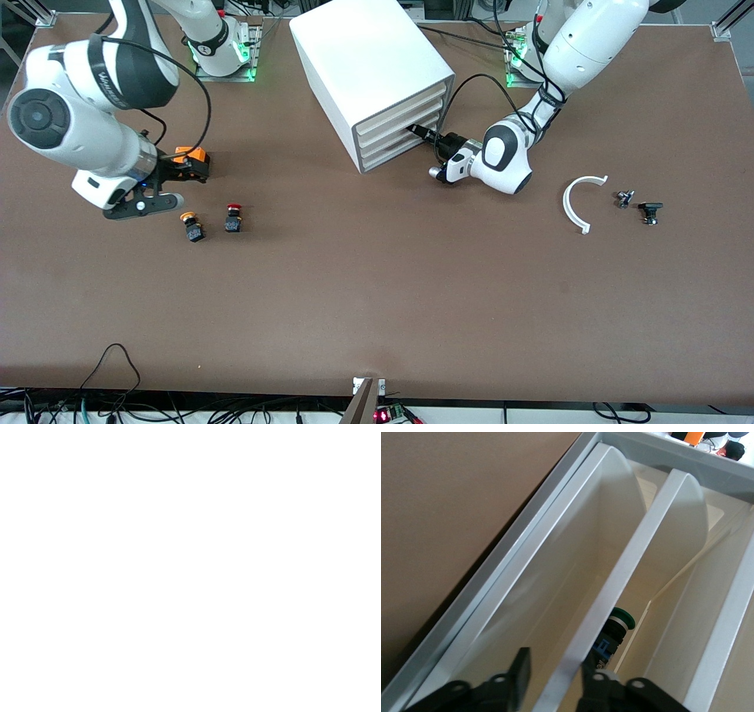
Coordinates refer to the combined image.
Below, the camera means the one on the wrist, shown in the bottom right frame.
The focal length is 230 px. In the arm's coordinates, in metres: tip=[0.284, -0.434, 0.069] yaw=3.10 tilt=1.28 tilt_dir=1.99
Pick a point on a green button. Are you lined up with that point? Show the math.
Green button: at (619, 624)
Where the gripper would land, going straight down: (498, 620)
Error right in the image ≈ 0.073 m
Error up in the image ≈ -0.081 m
Image right, in the arm's axes = (cos(yaw), sin(yaw)) = (cos(3.10), sin(3.10)) = (-0.999, 0.042)
Image up, in the arm's axes = (-sin(yaw), cos(yaw)) = (-0.042, -0.999)
Move = error right × image right + error up × image up = 0.073 × (-0.999, 0.042) + (-0.081) × (-0.042, -0.999) = (-0.070, 0.084) m
Target = tip + move = (0.284, -0.434) + (-0.070, 0.084) = (0.214, -0.350) m
Length of the move = √((-0.070)² + 0.084²) = 0.109 m
Lined up (within 0.02 m)? 0.109 ≥ 0.02, so no
